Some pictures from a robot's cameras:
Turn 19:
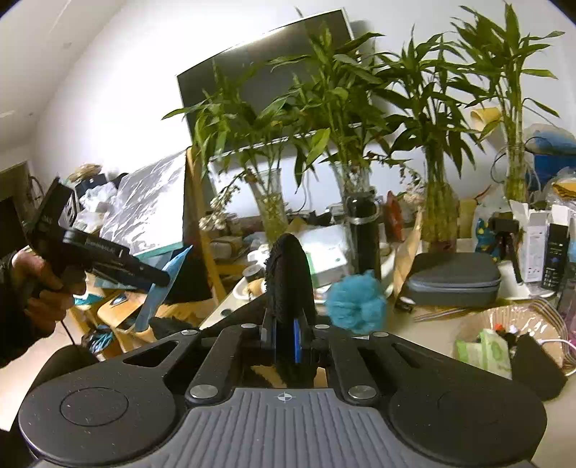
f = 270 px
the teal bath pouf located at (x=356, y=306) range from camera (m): 0.485
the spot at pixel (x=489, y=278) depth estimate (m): 0.410
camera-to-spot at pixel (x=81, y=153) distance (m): 1.873
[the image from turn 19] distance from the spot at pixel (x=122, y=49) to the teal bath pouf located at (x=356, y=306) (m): 2.209
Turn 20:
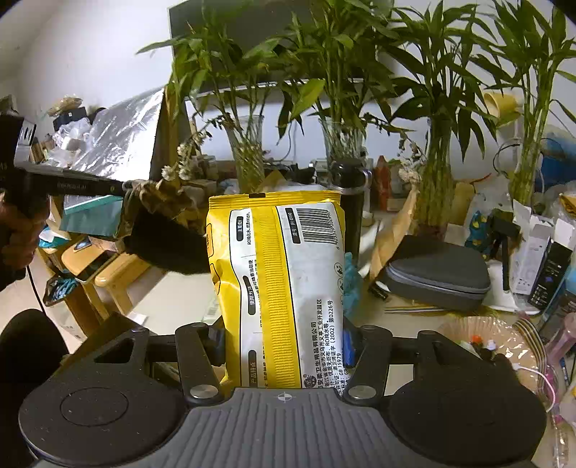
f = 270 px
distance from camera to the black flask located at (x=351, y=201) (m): 0.470
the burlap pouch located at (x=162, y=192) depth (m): 0.268
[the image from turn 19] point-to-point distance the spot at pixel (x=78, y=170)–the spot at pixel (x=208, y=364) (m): 2.185
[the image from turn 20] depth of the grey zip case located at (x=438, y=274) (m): 0.426
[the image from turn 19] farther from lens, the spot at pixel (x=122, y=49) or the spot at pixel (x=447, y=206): spot at pixel (x=122, y=49)
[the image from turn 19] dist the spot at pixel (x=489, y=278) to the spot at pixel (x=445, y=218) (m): 0.243
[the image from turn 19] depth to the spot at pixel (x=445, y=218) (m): 0.609
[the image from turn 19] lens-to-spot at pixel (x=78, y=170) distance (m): 1.515
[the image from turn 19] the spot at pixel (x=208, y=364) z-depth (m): 0.067
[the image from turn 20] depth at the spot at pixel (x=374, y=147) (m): 0.960
